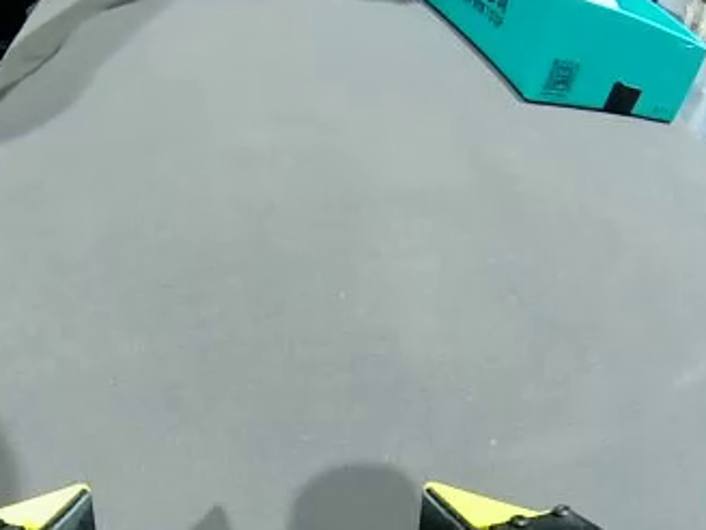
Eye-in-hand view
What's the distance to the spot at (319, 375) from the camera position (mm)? The camera is 249 millimeters from the spot at (319, 375).
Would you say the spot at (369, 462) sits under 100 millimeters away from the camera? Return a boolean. False
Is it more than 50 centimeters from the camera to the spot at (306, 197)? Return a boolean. False
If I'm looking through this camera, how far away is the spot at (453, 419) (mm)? Looks like 244 millimeters.
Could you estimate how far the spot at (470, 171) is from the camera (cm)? Maybe 37.3 centimeters.
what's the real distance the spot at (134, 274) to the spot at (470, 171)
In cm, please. Somewhere around 27.5 centimeters.
